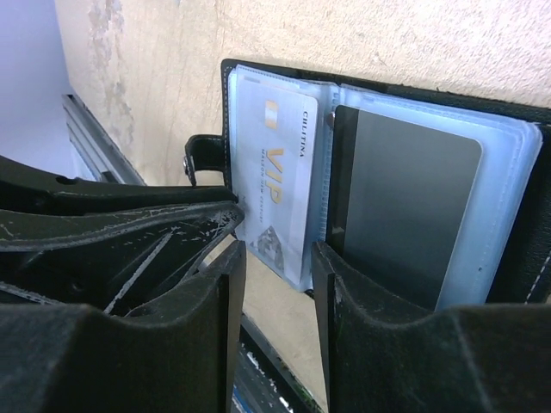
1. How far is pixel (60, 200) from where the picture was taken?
About 14.9cm.
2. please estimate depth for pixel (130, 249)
About 15.2cm.
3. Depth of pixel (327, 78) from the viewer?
About 12.8cm.
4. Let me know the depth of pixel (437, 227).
About 10.1cm.
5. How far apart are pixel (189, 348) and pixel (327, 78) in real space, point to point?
About 10.6cm.
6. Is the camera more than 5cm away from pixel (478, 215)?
Yes.
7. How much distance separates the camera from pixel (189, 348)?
About 6.3cm.
